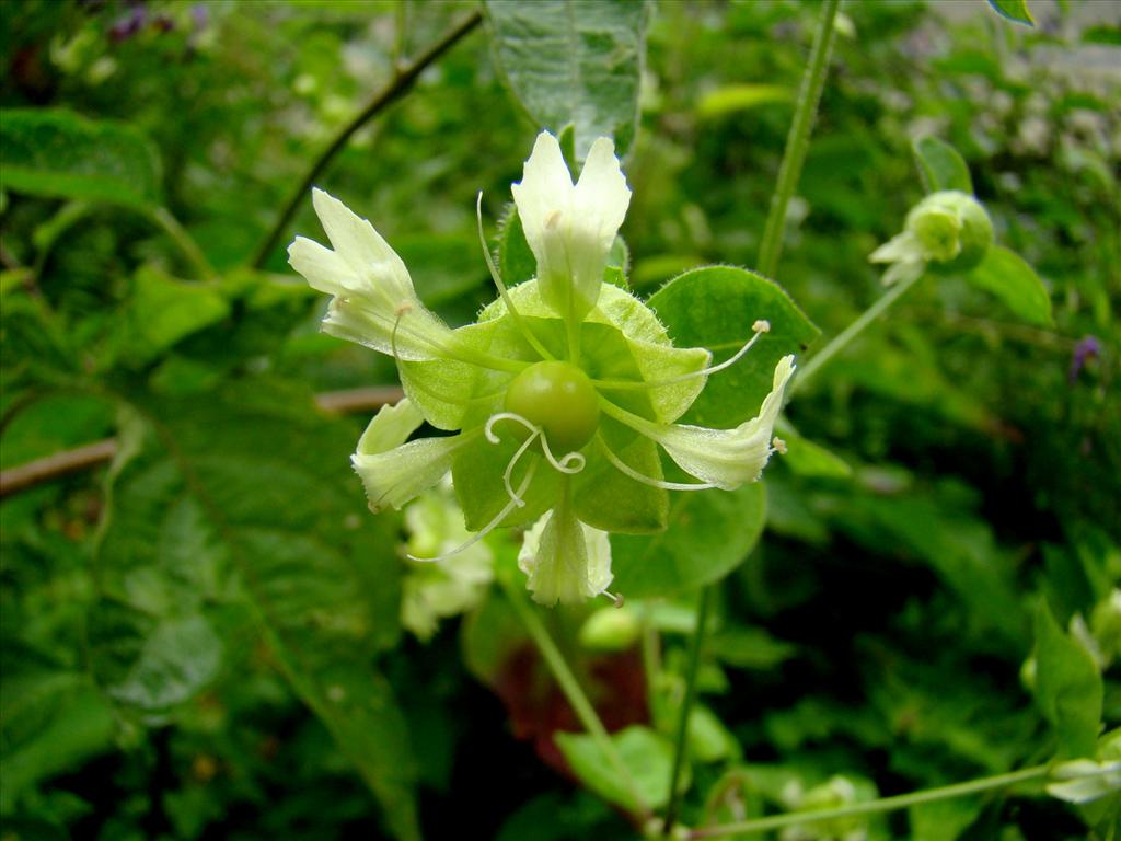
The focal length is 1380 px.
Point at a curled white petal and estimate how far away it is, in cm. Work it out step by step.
Location: (719, 445)
Edge pixels: (608, 413), (774, 428)
Size in the image = sqrt((774 - 608)**2 + (428 - 413)**2) = 167 px
Real size ~ 1.1 cm
Distance from the camera = focal length * real size / size in the image = 1380 * 1.1 / 167 = 9.1 cm
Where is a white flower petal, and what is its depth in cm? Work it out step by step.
Location: (570, 221)
Edge pixels: (555, 138), (570, 320)
Size in the image = sqrt((570 - 555)**2 + (320 - 138)**2) = 183 px
Real size ~ 1.2 cm
Distance from the camera = focal length * real size / size in the image = 1380 * 1.2 / 183 = 9.0 cm
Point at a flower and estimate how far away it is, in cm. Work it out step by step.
Location: (534, 383)
Edge pixels: (315, 195), (737, 486)
Size in the image = sqrt((737 - 315)**2 + (486 - 195)**2) = 513 px
Real size ~ 3.4 cm
Distance from the camera = focal length * real size / size in the image = 1380 * 3.4 / 513 = 9.1 cm
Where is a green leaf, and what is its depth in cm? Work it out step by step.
Location: (726, 331)
Edge pixels: (709, 266), (754, 414)
Size in the image = sqrt((754 - 709)**2 + (414 - 266)**2) = 155 px
Real size ~ 1.1 cm
Distance from the camera = focal length * real size / size in the image = 1380 * 1.1 / 155 = 9.8 cm
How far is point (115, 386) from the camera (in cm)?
13.9
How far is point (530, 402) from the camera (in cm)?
9.0
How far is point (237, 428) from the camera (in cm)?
13.6
